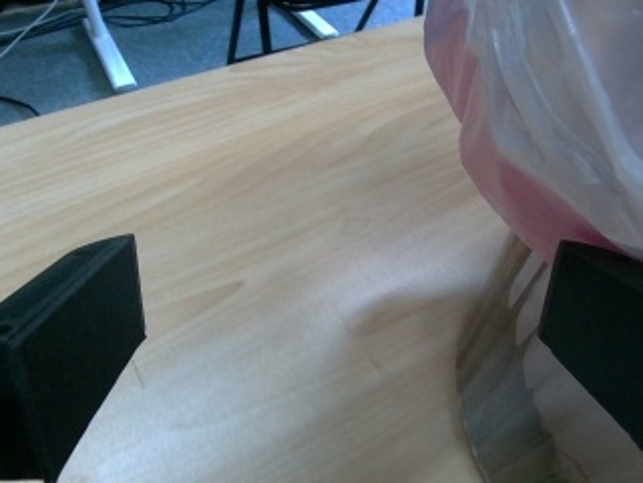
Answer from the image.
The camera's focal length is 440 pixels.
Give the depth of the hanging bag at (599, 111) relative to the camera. 8.3 cm
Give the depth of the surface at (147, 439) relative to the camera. 17.3 cm
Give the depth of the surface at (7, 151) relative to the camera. 27.1 cm
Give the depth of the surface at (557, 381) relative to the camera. 19.6 cm
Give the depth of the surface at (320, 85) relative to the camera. 34.3 cm
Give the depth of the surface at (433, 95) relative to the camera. 34.4 cm
